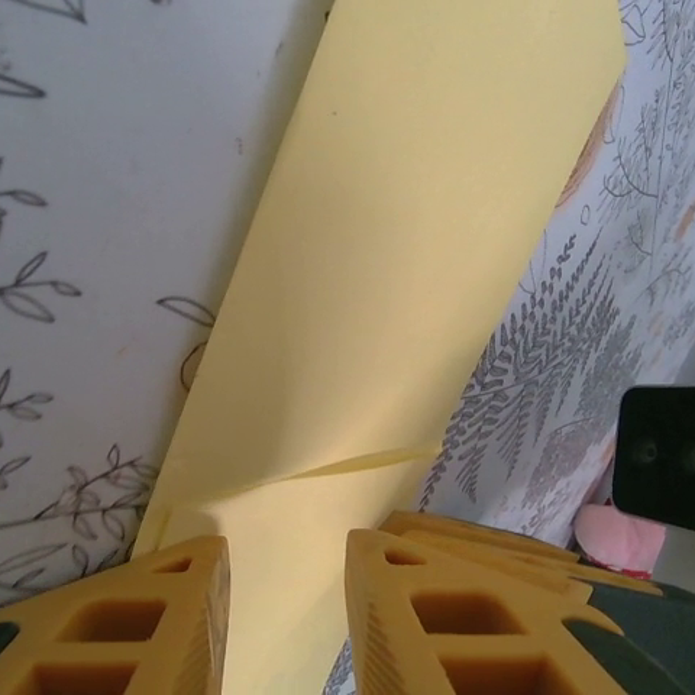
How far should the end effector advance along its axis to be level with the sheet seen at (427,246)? ~3.5 centimeters
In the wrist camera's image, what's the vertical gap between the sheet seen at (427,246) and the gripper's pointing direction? up: 4.3 centimeters
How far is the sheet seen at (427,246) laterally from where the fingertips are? right: 2.6 centimeters
